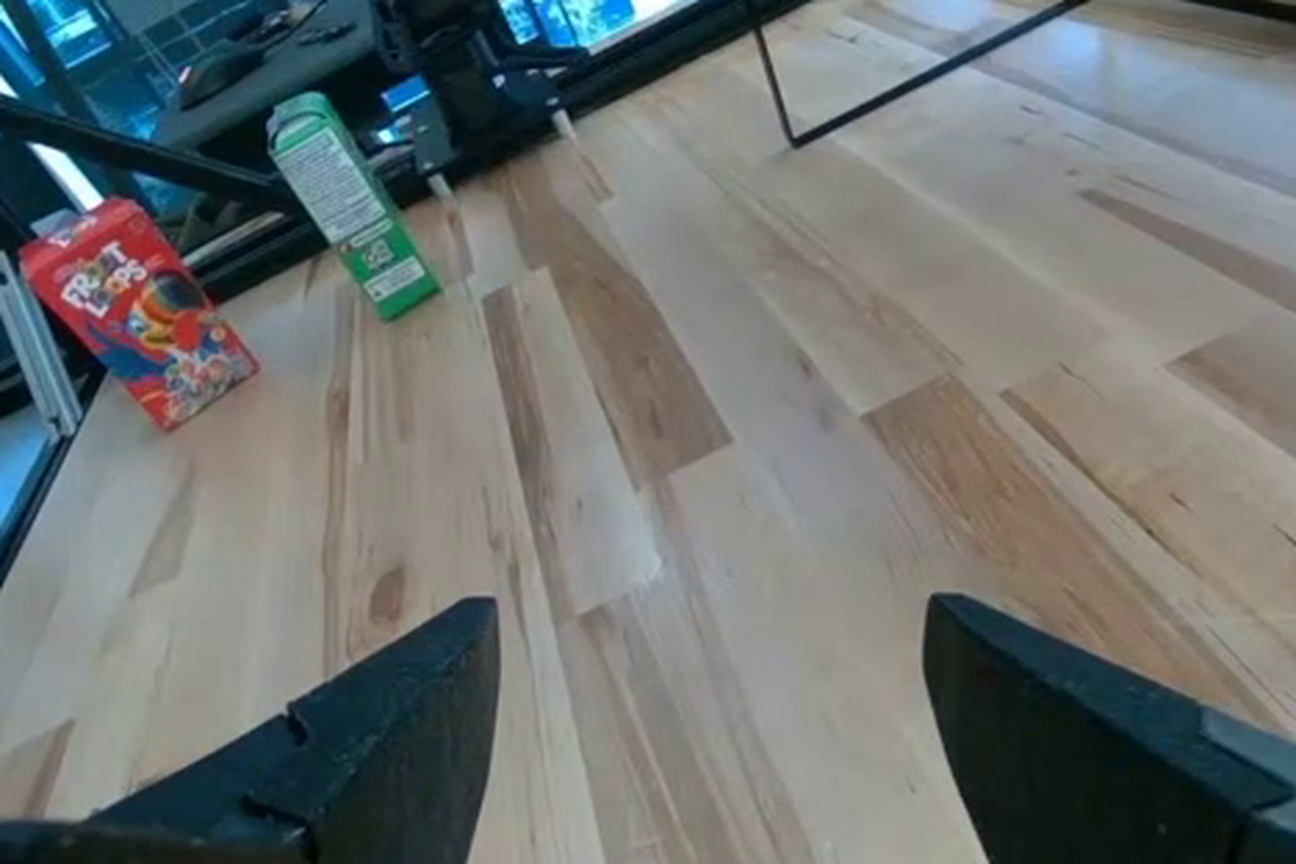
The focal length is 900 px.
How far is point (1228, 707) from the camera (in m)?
0.212
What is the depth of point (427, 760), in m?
0.080
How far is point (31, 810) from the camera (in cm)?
35.9
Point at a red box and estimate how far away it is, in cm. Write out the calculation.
Location: (106, 272)
Edge pixels: (90, 347), (187, 274)
Size in the image = sqrt((187 - 90)**2 + (347 - 274)**2) = 121 px
True size ~ 7.1 cm
Depth = focal length * true size / size in the image = 900 * 7.1 / 121 = 52.8 cm
